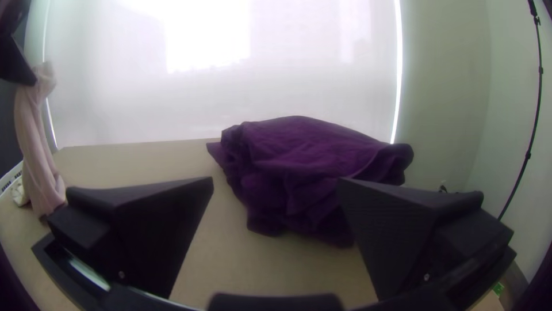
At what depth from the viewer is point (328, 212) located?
0.519 ft

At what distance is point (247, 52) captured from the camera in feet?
1.96

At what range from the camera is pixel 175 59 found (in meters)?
0.58

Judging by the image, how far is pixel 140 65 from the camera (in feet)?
1.85

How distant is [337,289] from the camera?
146 mm

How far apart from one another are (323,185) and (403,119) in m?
0.72

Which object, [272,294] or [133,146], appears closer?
[272,294]

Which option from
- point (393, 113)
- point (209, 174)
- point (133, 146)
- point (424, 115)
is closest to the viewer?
point (209, 174)

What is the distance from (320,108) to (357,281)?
1.910ft

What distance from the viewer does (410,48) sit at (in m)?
0.60

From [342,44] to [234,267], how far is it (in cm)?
68.4

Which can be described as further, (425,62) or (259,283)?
(425,62)

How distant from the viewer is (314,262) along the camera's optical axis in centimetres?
18.4

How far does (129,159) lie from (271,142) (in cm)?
42.1

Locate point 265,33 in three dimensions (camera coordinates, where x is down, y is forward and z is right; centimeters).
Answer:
(-31.9, 58.1, -3.6)

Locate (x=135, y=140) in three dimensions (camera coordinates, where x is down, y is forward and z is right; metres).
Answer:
(0.033, 0.652, -0.567)

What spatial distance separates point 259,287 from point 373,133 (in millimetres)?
730

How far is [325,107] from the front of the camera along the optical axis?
2.221 feet

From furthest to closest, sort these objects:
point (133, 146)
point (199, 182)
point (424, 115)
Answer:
point (424, 115) > point (133, 146) > point (199, 182)

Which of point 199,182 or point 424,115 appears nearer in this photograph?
point 199,182

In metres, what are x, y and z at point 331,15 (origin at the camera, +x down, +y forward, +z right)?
(-0.400, 0.574, 0.188)

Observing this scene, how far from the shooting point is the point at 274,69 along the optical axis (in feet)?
2.04

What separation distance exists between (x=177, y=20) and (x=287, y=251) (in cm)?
70.9
